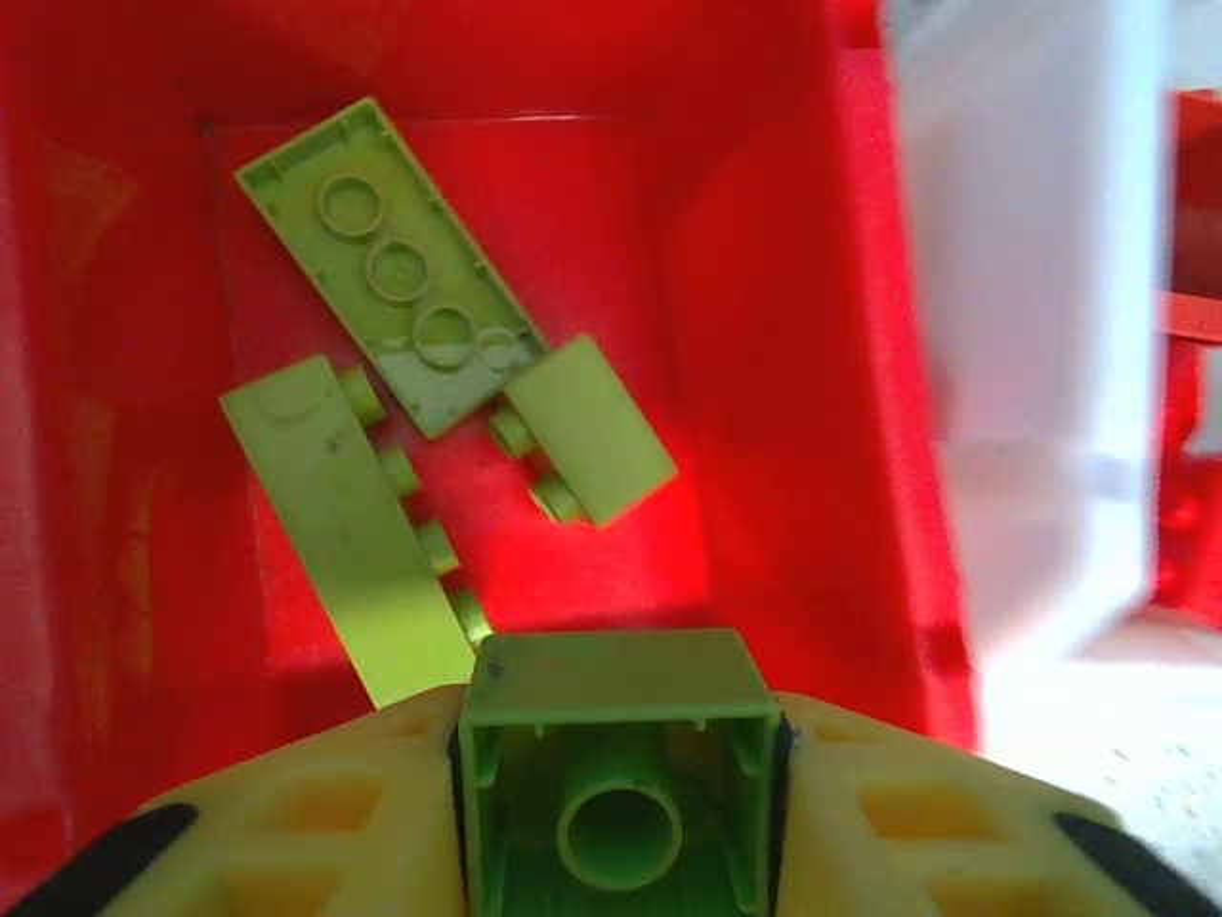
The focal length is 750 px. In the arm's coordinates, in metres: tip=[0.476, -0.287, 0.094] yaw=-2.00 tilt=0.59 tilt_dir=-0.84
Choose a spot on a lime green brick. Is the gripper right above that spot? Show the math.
Lime green brick: at (611, 717)
Spot straight below the gripper: (621, 730)
Error right in the picture: about -0.005 m
Error up in the picture: about 0.006 m
Picture right, in the arm's axes = (cos(yaw), sin(yaw)) = (cos(-2.00), sin(-2.00)) = (-0.416, -0.909)
Picture up, in the arm's axes = (-sin(yaw), cos(yaw)) = (0.909, -0.416)
Move = error right * picture right + error up * picture up = -0.005 * (-0.416, -0.909) + 0.006 * (0.909, -0.416) = (0.008, 0.002) m
Goal = tip + move = (0.476, -0.287) + (0.008, 0.002) = (0.484, -0.285) m
Length of the move = sqrt(0.008^2 + 0.002^2) = 0.008 m
Lined up (within 0.02 m)? 0.008 < 0.02, so yes
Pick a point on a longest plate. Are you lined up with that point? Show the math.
Longest plate: at (405, 291)
Spot straight below the gripper: (621, 730)
Error right in the picture: about -0.029 m
Error up in the picture: about 0.071 m
Picture right, in the arm's axes = (cos(yaw), sin(yaw)) = (cos(-2.00), sin(-2.00)) = (-0.416, -0.909)
Picture up, in the arm's axes = (-sin(yaw), cos(yaw)) = (0.909, -0.416)
Move = error right * picture right + error up * picture up = -0.029 * (-0.416, -0.909) + 0.071 * (0.909, -0.416) = (0.077, -0.003) m
Goal = tip + move = (0.476, -0.287) + (0.077, -0.003) = (0.553, -0.290) m
Length of the move = sqrt(0.077^2 + (-0.003)^2) = 0.077 m
Lined up (within 0.02 m)? 0.077 >= 0.02, so no
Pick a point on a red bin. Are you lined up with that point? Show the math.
Red bin: at (821, 383)
Spot straight below the gripper: (621, 730)
Error right in the picture: about 0.036 m
Error up in the picture: about 0.047 m
Picture right, in the arm's axes = (cos(yaw), sin(yaw)) = (cos(-2.00), sin(-2.00)) = (-0.416, -0.909)
Picture up, in the arm's axes = (-sin(yaw), cos(yaw)) = (0.909, -0.416)
Move = error right * picture right + error up * picture up = 0.036 * (-0.416, -0.909) + 0.047 * (0.909, -0.416) = (0.028, -0.052) m
Goal = tip + move = (0.476, -0.287) + (0.028, -0.052) = (0.504, -0.339) m
Length of the move = sqrt(0.028^2 + (-0.052)^2) = 0.059 m
Lined up (within 0.02 m)? 0.059 >= 0.02, so no
